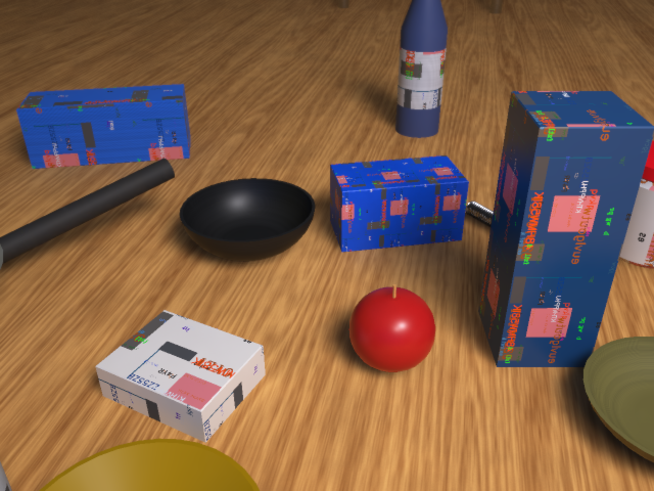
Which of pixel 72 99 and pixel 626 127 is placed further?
pixel 72 99

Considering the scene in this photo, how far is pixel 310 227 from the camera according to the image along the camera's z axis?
653 millimetres

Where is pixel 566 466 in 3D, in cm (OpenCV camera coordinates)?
(15.0, 13.8, 39.5)

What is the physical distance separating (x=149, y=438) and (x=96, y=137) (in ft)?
1.542

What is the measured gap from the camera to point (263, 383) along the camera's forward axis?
0.459 meters

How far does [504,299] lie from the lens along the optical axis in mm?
450

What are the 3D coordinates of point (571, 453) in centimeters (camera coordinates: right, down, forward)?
(15.6, 13.3, 40.3)

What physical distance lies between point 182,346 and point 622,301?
0.369 meters

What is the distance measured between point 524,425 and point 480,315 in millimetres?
115

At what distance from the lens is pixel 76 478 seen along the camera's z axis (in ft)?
1.204

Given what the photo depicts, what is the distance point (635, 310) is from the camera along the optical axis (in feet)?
1.741

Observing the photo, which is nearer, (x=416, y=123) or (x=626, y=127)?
(x=626, y=127)

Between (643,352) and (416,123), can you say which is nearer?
(643,352)

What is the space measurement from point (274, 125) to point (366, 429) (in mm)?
574

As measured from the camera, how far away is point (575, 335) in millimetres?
455

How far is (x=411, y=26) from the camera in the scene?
79.4cm

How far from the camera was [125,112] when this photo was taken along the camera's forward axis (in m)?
0.762
